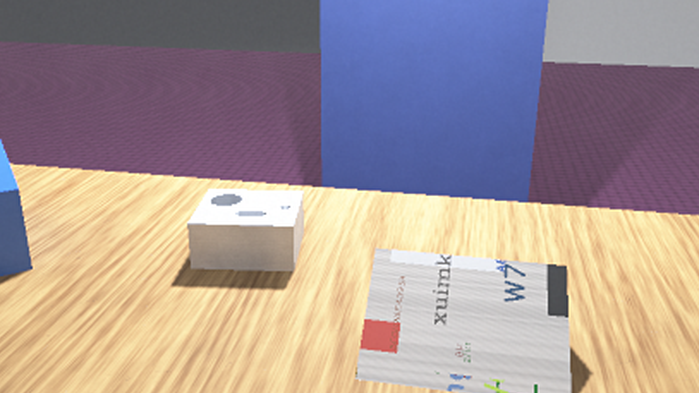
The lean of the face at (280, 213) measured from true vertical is 89°.
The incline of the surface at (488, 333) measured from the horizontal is 33°.
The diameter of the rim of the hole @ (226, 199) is 27 millimeters.
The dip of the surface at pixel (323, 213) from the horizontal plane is 0°.
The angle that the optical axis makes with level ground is 22°.
